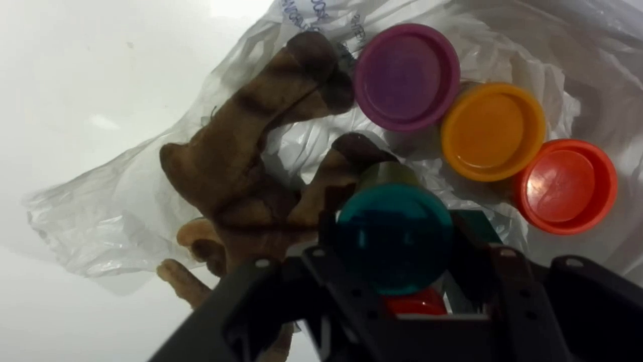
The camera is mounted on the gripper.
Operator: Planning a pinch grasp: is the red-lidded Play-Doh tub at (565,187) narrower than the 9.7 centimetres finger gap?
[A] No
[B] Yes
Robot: B
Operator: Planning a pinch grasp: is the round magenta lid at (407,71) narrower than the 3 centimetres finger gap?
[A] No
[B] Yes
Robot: A
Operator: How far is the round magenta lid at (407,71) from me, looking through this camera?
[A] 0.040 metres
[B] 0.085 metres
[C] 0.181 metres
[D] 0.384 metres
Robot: C
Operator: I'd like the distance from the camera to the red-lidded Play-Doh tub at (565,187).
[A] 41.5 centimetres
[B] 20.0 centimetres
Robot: B
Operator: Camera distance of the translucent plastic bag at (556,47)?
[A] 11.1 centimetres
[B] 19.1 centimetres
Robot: B
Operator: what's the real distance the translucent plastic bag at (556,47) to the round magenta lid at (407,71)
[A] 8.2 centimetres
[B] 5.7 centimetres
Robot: A
